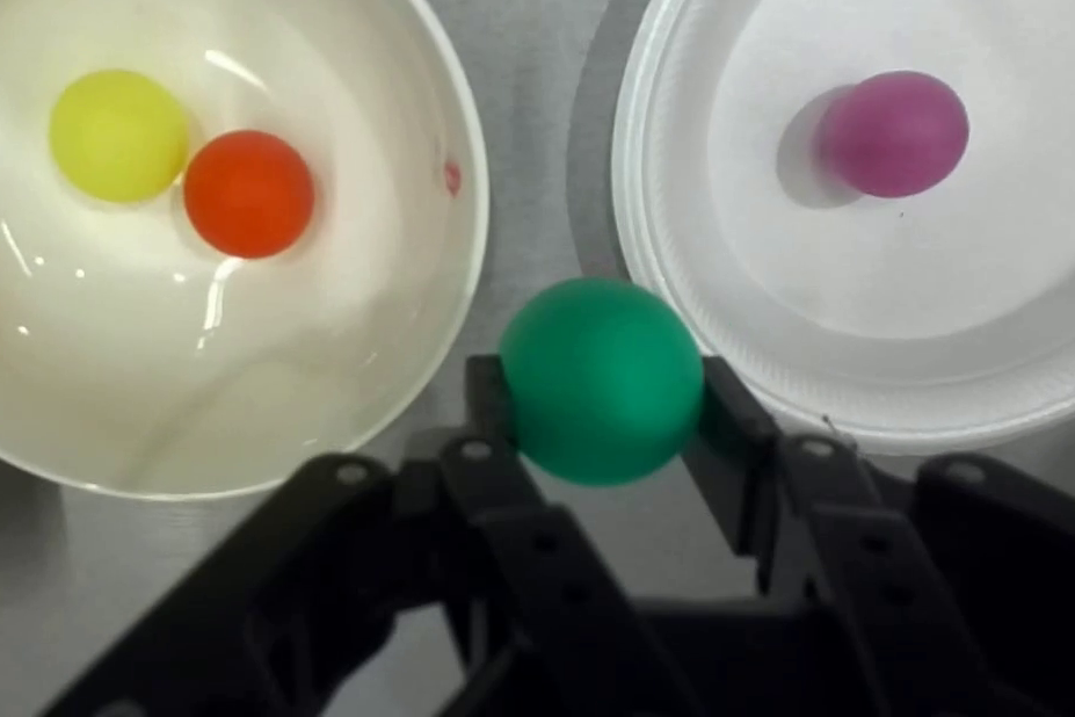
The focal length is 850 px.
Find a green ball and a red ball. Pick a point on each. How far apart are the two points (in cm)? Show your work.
Green ball: at (598, 382), depth ≈ 15.0 cm
Red ball: at (251, 194), depth ≈ 25.2 cm
Offset in the image plane ≈ 9.5 cm
Depth offset = 25.2 - 15.0 = 10.2 cm
Straight-line distance = √(offset in the image plane² + depth offset²) = √(9.5² + 10.2²) = 13.9 cm
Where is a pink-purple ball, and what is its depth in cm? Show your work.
Location: (894, 136)
Edge pixels: (865, 81), (920, 192)
Size in pixels = √((920 - 865)² + (192 - 81)²) = 124 px
Real size ≈ 3.9 cm
Depth = focal length × real size / size in pixels = 850 × 3.9 / 124 = 26.7 cm
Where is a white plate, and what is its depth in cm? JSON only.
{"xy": [767, 346], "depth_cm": 30.6}
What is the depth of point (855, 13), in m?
0.278
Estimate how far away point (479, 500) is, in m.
0.112
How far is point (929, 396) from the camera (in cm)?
30.8
